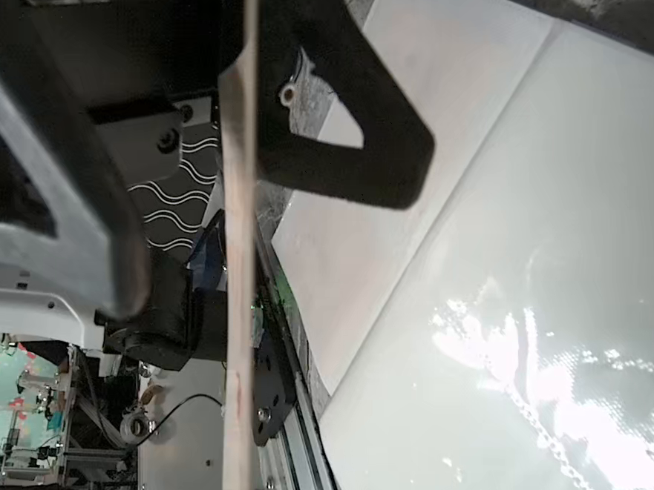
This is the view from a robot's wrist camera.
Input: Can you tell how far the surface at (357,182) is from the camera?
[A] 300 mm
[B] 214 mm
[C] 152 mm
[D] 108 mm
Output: D
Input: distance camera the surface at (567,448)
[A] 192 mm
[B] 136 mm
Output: A
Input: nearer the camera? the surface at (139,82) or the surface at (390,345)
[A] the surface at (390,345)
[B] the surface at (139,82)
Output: B
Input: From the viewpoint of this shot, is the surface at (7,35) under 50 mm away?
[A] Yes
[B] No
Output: B
